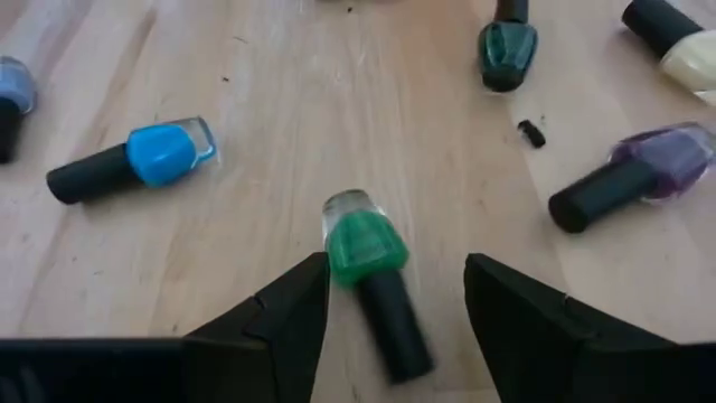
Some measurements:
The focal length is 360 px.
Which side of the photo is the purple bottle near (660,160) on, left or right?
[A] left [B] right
[B]
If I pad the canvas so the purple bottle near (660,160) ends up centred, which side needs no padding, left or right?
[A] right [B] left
[B]
